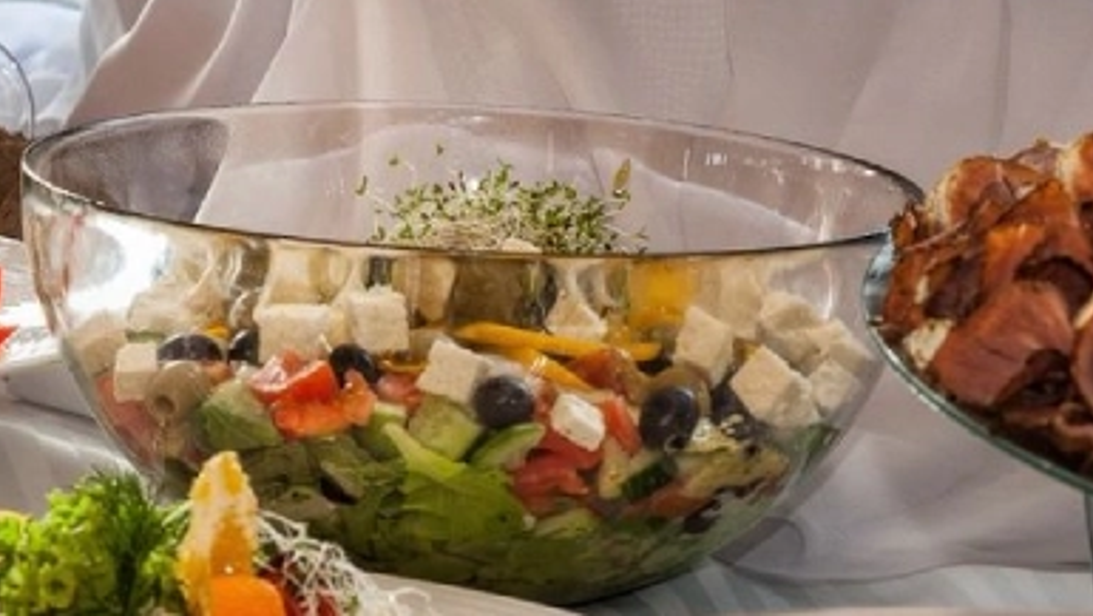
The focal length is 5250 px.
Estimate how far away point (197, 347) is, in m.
1.576
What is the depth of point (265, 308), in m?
1.562
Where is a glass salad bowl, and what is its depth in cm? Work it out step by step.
Pixel: (469, 325)
Edge pixels: (35, 273), (878, 367)
Apparent size = sqrt((878 - 35)^2 + (367 - 273)^2) = 848 px
True size ≈ 25.5 cm
Distance = focal length * true size / apparent size = 5250 * 25.5 / 848 = 157.9 cm
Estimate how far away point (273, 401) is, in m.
1.562
